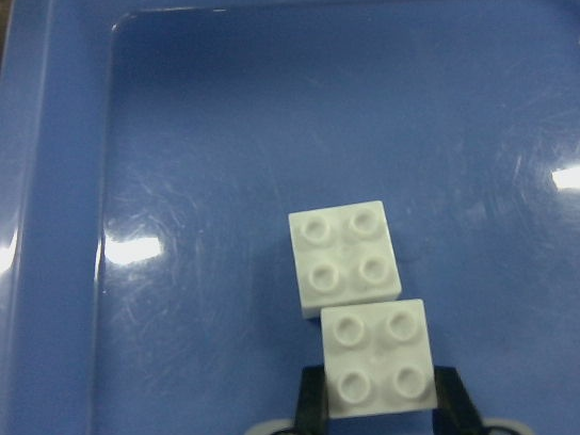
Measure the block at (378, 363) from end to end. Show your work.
Real size ≈ 3.0 cm
Opposite edges: (372, 304), (383, 412)
Apparent size = sqrt((383 - 372)^2 + (412 - 304)^2) = 109 px
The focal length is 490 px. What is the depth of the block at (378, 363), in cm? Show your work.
Distance = focal length * real size / apparent size = 490 * 3.0 / 109 = 13.5 cm
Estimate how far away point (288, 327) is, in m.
0.167
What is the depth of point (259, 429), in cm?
15.1
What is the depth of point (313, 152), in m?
0.192
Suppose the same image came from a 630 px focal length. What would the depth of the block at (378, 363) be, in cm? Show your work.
Distance = focal length * real size / apparent size = 630 * 3.0 / 109 = 17.3 cm
